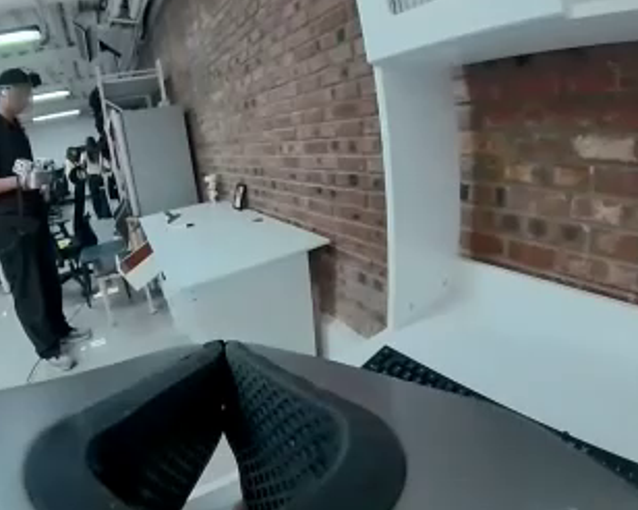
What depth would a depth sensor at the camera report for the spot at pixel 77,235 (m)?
2.30
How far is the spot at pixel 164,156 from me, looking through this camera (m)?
2.11
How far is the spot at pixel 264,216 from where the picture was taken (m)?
1.61
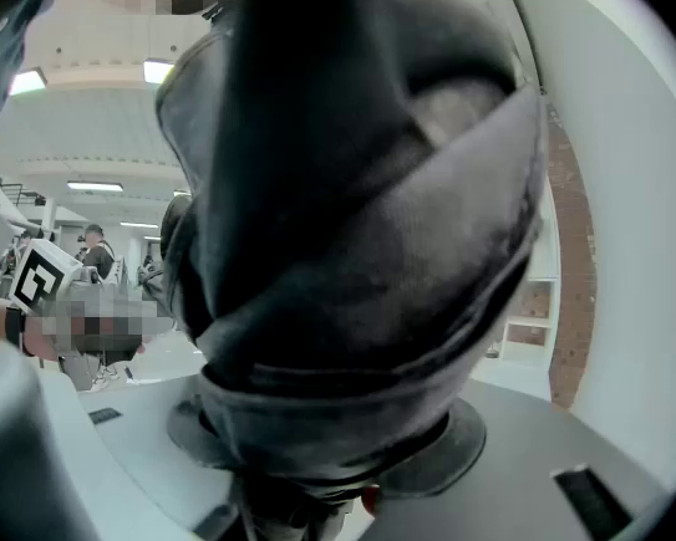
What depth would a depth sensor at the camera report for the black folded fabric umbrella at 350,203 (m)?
0.07
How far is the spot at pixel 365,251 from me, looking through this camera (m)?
0.07
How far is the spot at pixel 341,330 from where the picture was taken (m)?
0.08
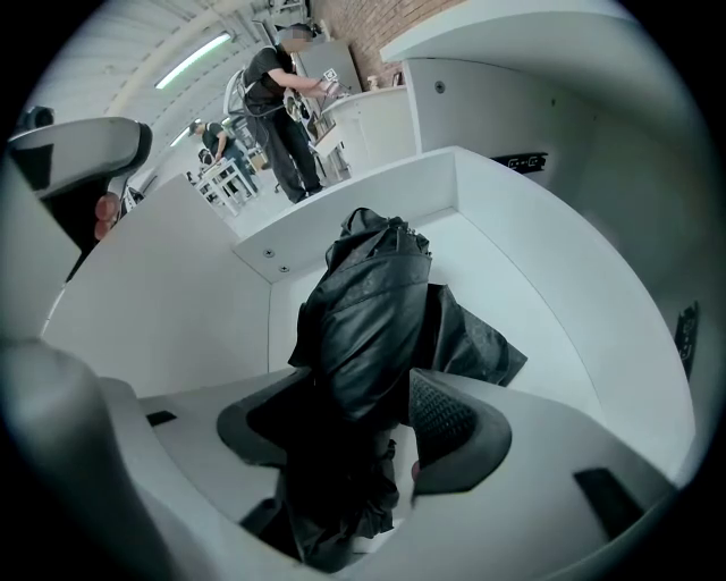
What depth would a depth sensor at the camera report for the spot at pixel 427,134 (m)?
0.16
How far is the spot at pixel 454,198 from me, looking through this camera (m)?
0.21
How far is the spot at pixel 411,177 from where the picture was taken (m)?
0.18
